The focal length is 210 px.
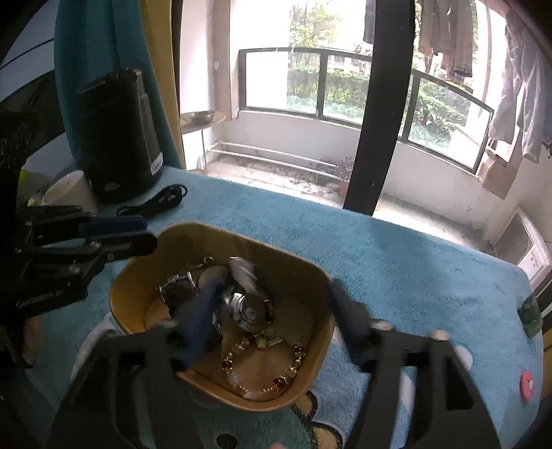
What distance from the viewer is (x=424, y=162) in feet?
4.166

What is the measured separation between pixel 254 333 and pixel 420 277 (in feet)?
0.617

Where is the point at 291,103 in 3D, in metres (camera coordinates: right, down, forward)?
(0.140, -1.062, 1.561)

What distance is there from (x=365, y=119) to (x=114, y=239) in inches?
13.98

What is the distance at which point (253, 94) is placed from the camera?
162.5cm

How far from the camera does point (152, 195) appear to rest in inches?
12.19

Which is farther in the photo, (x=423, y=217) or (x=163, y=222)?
(x=423, y=217)

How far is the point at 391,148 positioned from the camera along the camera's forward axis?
0.969ft

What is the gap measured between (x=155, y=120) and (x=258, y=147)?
5.356 feet

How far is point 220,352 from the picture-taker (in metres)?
0.138

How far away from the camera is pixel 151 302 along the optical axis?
6.62 inches

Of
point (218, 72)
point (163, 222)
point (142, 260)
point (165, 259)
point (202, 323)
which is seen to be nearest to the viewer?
point (202, 323)

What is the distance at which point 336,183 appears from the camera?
1.585 meters

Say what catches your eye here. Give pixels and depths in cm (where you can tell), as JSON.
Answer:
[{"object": "dark strap", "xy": [179, 292], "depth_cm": 11.4}, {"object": "tan bowl", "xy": [321, 349], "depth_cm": 10.5}, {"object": "silver-faced watch", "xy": [252, 313]}, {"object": "blue plush cloth", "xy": [397, 263], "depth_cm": 21.3}, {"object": "bead bracelet", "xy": [269, 383]}]

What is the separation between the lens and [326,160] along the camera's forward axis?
1649mm

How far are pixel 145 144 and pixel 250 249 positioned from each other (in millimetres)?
211

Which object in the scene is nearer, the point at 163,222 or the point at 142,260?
the point at 142,260

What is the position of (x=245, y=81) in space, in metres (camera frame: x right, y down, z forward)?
(-0.257, -1.315, 1.545)
